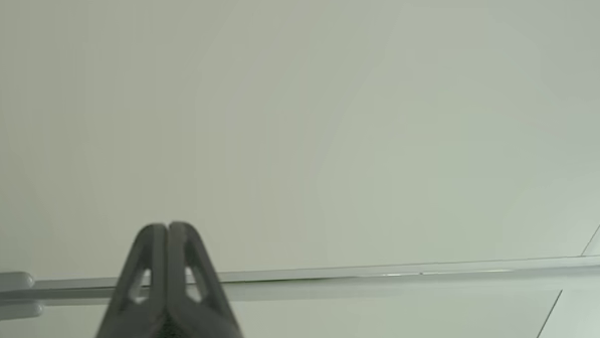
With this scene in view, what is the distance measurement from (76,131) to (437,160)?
1.774ft

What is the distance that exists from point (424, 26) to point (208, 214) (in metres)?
0.403

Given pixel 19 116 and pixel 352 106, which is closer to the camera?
pixel 19 116

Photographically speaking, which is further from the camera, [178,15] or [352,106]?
[352,106]

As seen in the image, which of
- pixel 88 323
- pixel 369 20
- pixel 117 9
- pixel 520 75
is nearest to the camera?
pixel 117 9

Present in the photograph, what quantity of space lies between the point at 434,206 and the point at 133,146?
0.492m

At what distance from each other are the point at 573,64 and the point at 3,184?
83.2cm

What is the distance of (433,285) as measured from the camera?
0.950m

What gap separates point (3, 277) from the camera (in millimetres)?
770

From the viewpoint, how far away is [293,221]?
0.826 metres

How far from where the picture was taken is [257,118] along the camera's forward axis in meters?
0.716

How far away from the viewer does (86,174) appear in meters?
0.702

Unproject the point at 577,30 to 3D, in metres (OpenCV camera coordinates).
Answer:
(0.354, -0.179, 0.747)

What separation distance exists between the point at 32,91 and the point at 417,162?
1.883 feet

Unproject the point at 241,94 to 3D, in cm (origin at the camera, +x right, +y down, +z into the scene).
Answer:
(-8.0, -10.4, 69.0)

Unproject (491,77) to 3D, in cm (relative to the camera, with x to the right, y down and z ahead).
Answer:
(25.5, -12.3, 75.9)

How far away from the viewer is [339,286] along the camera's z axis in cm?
91.7

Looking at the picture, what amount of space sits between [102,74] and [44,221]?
0.275m

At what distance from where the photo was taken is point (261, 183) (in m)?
0.775

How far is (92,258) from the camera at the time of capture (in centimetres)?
78.7

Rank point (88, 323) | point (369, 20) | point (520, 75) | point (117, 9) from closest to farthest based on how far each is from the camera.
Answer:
1. point (117, 9)
2. point (369, 20)
3. point (520, 75)
4. point (88, 323)

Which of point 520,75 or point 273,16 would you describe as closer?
point 273,16

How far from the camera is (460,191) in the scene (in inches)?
33.73
